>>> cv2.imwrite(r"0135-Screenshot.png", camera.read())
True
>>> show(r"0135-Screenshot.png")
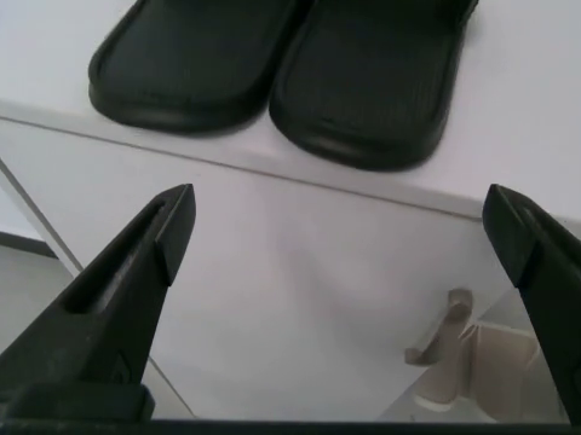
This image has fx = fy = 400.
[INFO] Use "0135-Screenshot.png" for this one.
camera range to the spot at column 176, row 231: 0.11 meters.
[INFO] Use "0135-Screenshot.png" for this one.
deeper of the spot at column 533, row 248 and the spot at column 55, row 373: The spot at column 533, row 248.
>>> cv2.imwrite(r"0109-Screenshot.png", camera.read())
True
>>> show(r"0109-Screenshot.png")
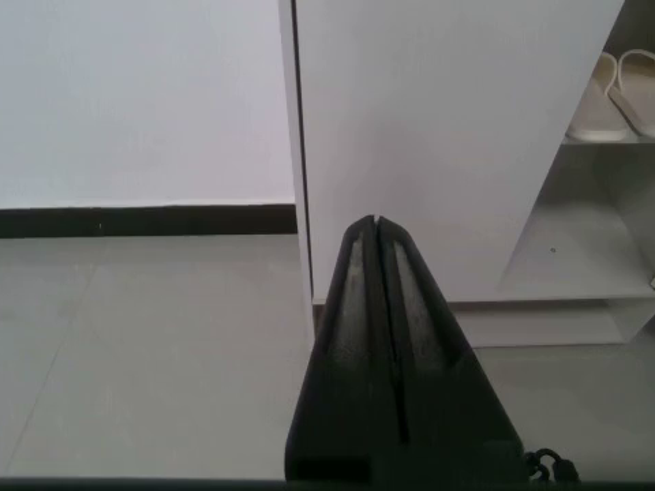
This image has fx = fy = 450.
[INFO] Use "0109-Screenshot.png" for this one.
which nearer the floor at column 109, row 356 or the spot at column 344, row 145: The spot at column 344, row 145.
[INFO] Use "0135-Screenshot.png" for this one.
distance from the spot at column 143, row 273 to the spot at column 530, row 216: 0.10 meters.
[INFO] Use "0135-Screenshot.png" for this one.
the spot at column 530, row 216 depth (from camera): 0.10 meters.
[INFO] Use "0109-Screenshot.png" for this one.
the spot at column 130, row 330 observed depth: 0.57 meters.
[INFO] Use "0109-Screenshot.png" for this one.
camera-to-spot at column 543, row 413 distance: 0.51 meters.
